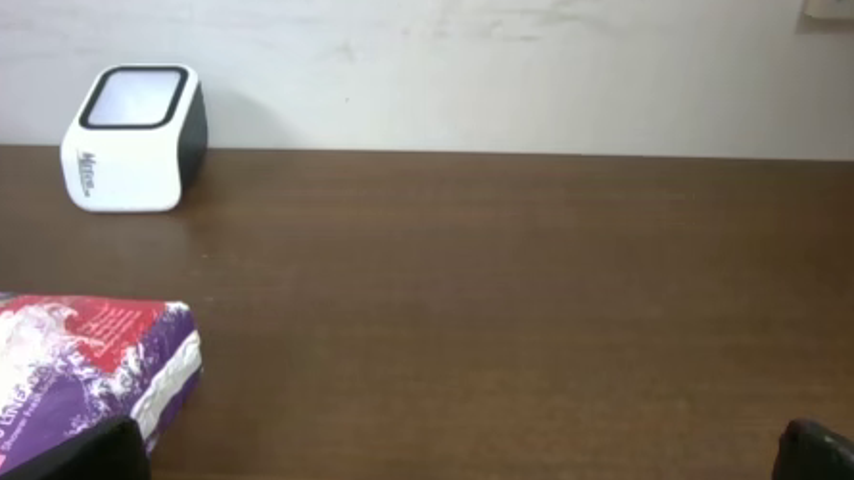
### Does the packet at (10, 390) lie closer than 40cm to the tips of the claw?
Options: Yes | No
Yes

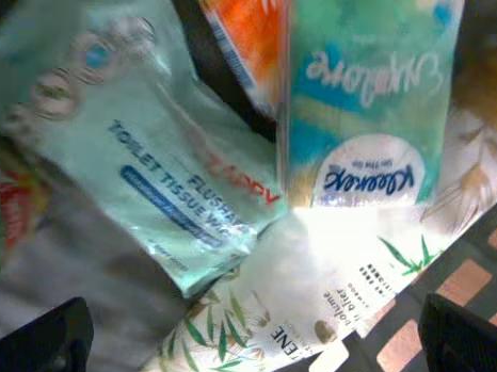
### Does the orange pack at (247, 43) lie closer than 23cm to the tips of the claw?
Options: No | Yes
Yes

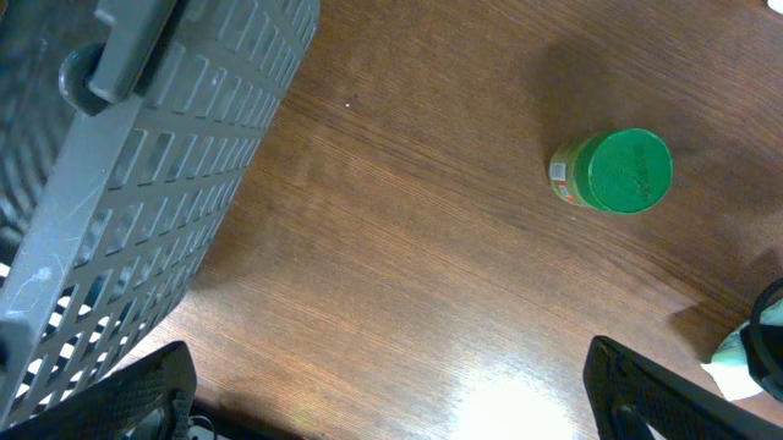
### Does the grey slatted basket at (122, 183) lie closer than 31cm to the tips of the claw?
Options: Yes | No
Yes

